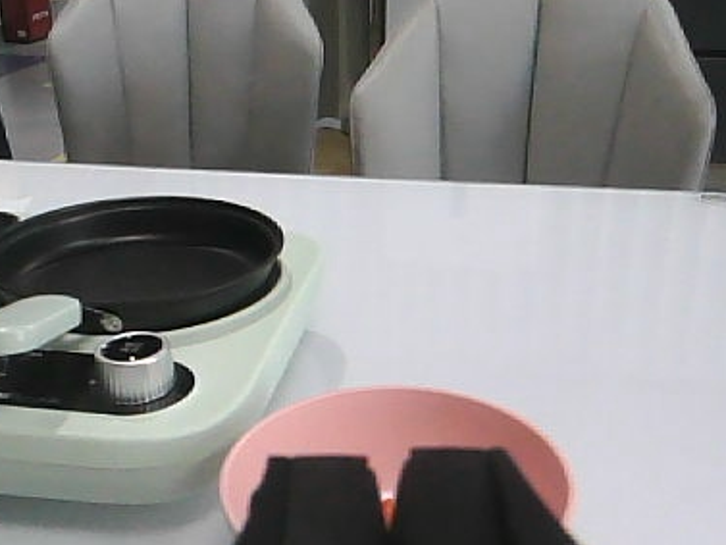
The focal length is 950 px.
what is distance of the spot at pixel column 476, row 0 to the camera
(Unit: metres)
1.323 metres
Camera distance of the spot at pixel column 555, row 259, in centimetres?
72.2 centimetres
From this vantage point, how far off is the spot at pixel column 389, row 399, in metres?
0.415 metres
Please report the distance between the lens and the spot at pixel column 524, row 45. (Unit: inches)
52.3 inches
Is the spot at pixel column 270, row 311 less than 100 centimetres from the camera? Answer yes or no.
yes
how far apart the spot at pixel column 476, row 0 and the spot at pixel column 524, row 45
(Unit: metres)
0.091 metres
